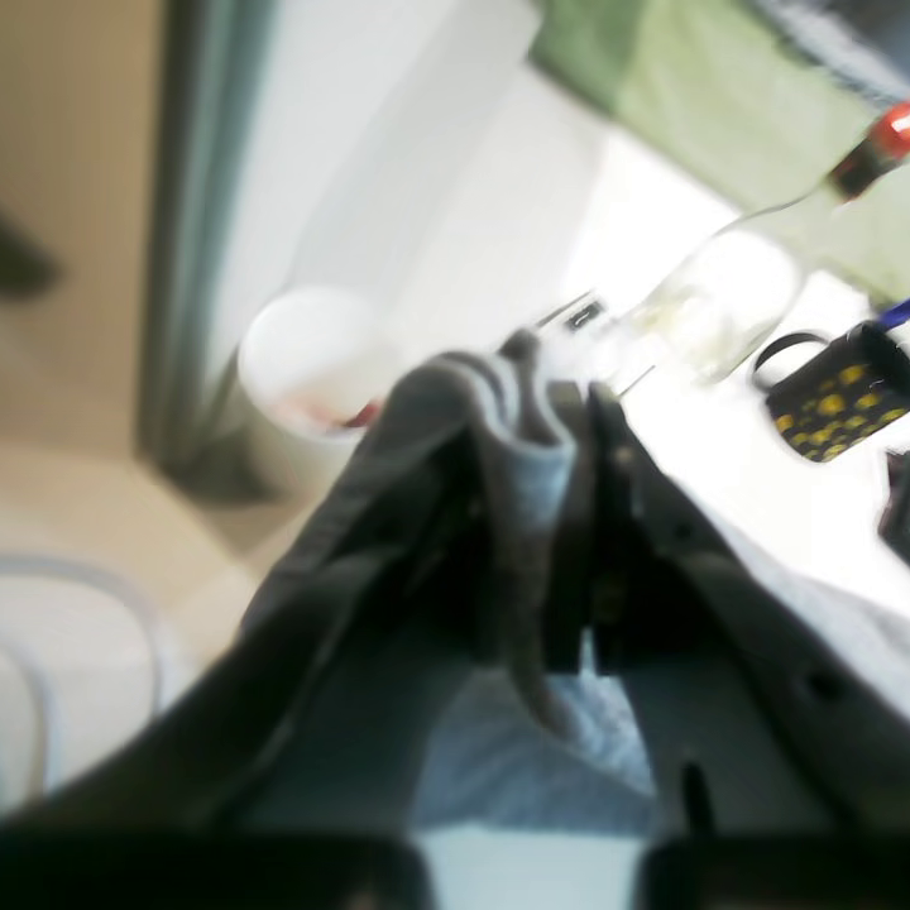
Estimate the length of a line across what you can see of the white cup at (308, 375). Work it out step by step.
True size ~ 10.8 cm
Opposite edges: (251, 467), (359, 297)
Size in pixels = sqrt((359 - 251)**2 + (467 - 297)**2) = 201 px
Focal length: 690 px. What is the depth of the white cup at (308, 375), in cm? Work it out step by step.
Distance = focal length * true size / size in pixels = 690 * 10.8 / 201 = 37.1 cm
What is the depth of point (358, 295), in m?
0.47
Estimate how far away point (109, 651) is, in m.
0.31
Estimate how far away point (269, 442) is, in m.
0.35
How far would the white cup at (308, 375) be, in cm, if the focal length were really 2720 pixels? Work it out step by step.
Distance = focal length * true size / size in pixels = 2720 * 10.8 / 201 = 146.1 cm
